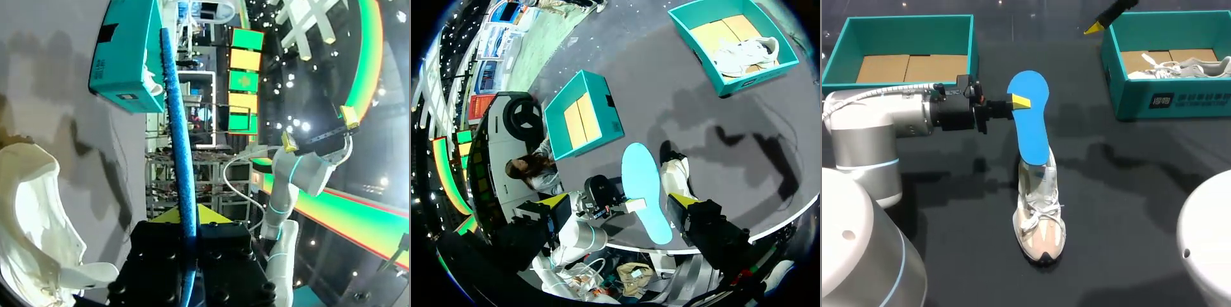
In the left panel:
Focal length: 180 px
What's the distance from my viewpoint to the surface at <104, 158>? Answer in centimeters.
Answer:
44.2 centimeters
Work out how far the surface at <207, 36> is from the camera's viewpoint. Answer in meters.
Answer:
5.852 meters
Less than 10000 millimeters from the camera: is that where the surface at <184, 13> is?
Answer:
yes
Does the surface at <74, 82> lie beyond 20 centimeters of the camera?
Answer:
yes
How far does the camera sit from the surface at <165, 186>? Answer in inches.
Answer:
100.9 inches
